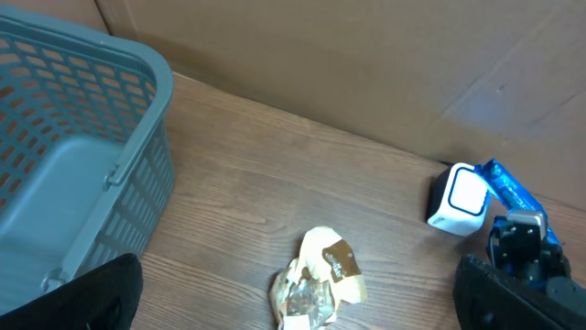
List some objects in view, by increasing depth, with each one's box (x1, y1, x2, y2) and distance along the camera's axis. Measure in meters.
- crumpled plastic wrapper: [270, 226, 367, 330]; 0.485 m
- blue tube: [474, 159, 559, 244]; 0.497 m
- blue plastic basket: [0, 5, 174, 314]; 0.561 m

